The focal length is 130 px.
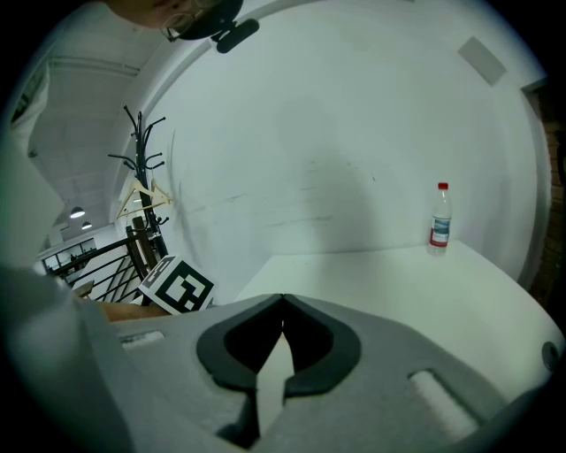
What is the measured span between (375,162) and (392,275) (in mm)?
366

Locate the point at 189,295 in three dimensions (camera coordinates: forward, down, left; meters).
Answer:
(0.121, 0.079, 0.106)

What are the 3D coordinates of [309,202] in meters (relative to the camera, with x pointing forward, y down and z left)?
(0.498, -0.086, -0.099)

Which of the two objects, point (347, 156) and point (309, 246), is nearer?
point (347, 156)

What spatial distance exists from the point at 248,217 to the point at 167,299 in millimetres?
521

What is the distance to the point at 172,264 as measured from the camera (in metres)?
0.123

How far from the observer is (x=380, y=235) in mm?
428

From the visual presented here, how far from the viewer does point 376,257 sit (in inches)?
15.91

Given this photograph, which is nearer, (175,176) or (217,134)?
(217,134)

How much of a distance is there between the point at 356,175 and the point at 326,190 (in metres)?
0.119

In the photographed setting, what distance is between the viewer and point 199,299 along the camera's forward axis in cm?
12.7

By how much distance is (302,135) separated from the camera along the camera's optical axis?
442 mm

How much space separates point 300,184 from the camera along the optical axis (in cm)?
49.4

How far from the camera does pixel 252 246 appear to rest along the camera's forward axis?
64.7 cm

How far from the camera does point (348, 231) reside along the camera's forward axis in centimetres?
47.1

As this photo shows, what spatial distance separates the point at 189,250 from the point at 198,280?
985 mm

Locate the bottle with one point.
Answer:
(439,221)

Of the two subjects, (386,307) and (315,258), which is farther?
(315,258)
